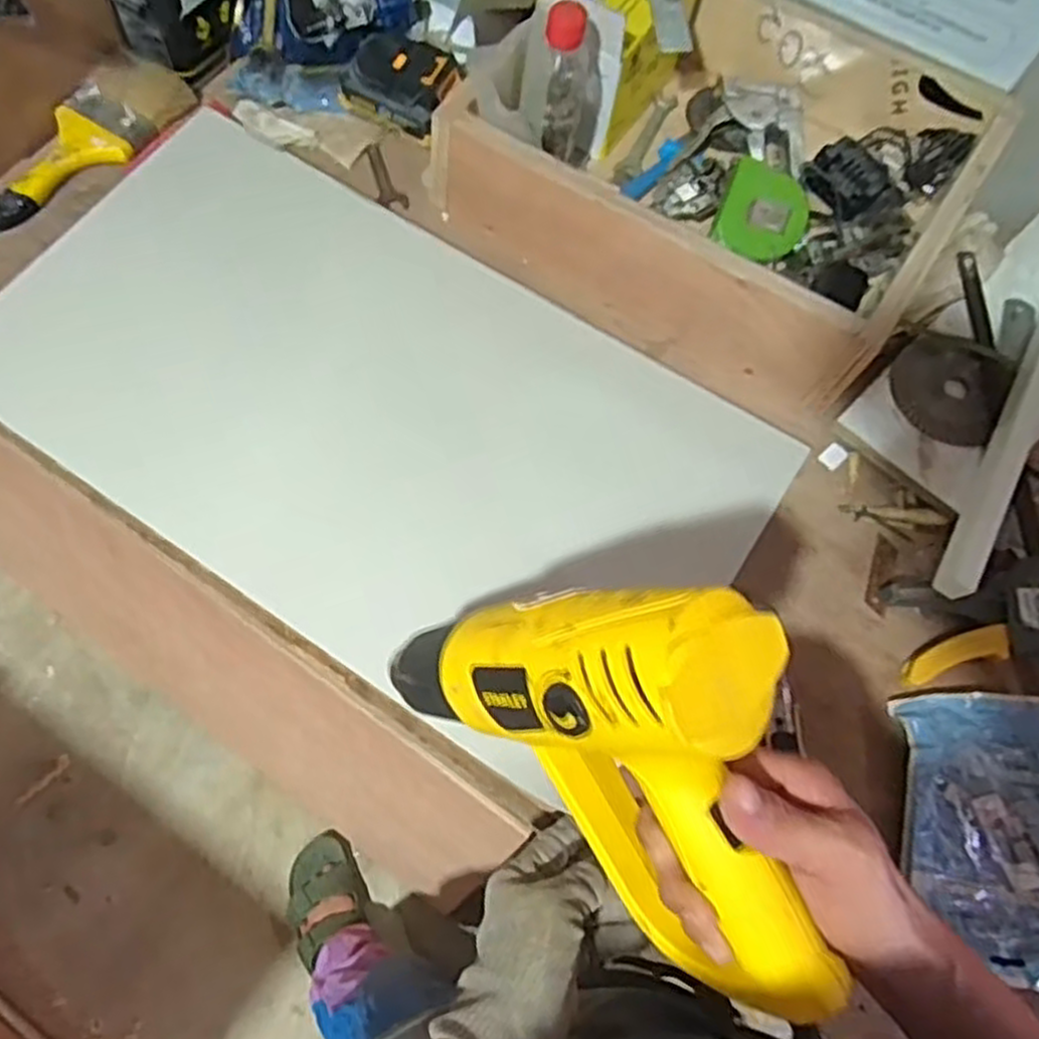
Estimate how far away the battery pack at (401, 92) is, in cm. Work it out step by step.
Endpoints: (351, 58), (443, 100)
Actual size ~ 9.8 cm
Size in the image = sqrt((443 - 351)**2 + (100 - 58)**2) = 101 px
Focal length ~ 770 px
Depth = focal length * actual size / size in the image = 770 * 9.8 / 101 = 74.7 cm
